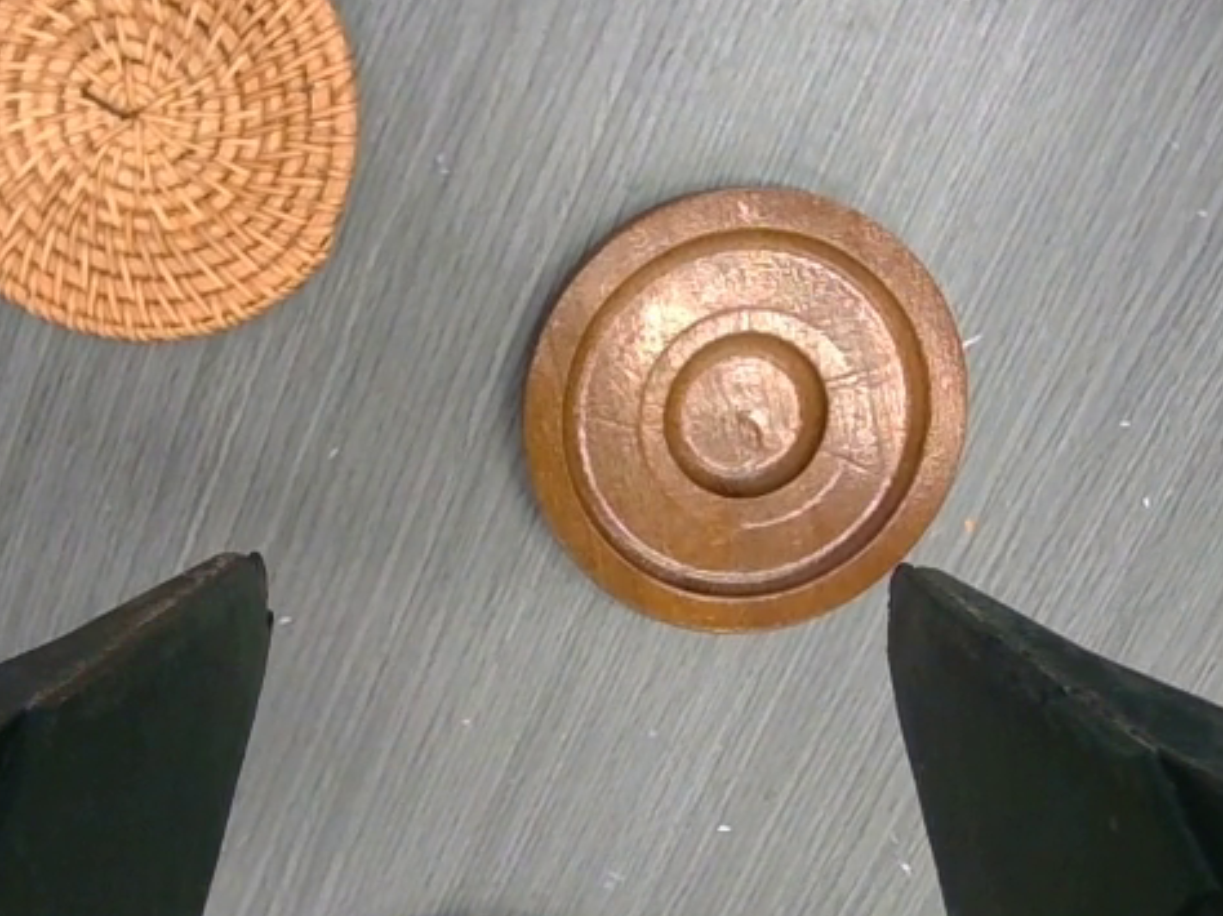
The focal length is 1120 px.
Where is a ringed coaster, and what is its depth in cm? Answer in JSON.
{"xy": [749, 359], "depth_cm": 26.9}
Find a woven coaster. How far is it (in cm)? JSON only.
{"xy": [117, 65], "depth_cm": 23.6}
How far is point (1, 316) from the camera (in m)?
0.25
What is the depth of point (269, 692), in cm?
28.0
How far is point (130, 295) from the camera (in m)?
0.25
